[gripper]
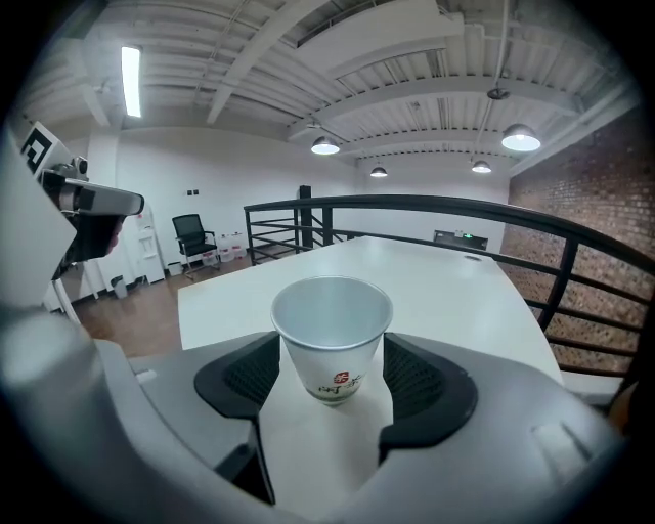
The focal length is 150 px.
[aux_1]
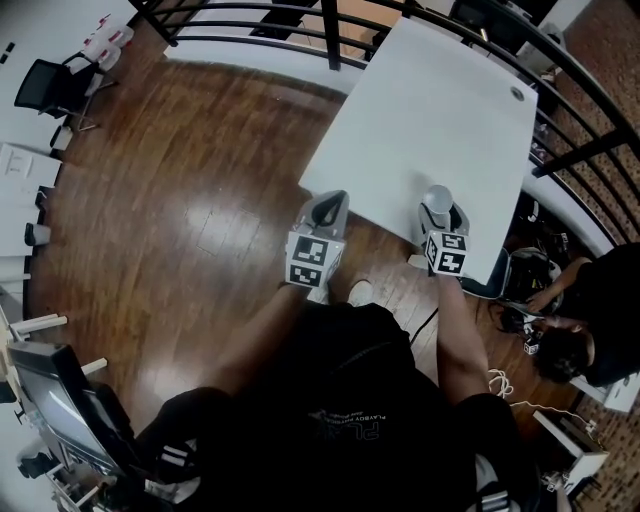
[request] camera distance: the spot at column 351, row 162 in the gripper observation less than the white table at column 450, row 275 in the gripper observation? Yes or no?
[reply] no
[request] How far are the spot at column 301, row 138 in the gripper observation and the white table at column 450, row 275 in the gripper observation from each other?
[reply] ~15.8 feet
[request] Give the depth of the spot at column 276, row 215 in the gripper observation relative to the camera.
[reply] ~11.7 feet
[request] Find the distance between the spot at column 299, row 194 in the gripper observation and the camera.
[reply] ~8.6 feet
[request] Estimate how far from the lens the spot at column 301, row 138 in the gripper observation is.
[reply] ~11.8 feet
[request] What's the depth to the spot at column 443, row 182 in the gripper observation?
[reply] ~13.1 feet
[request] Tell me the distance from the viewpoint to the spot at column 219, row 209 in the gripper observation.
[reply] ~8.8 feet
